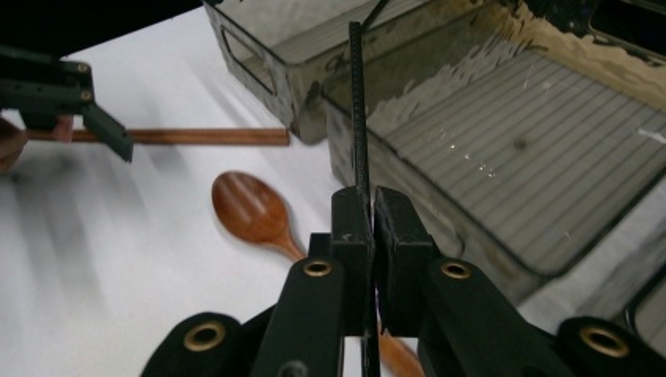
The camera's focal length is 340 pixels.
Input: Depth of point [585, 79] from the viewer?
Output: approx. 29.9 centimetres
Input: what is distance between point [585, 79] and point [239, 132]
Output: approx. 30.6 centimetres
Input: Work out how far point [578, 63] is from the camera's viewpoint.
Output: approx. 30.5 centimetres
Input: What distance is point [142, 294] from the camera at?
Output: approx. 21.4 centimetres
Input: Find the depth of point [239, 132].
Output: approx. 28.6 centimetres
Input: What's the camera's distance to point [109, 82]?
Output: approx. 35.6 centimetres
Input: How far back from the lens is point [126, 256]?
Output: approx. 23.2 centimetres
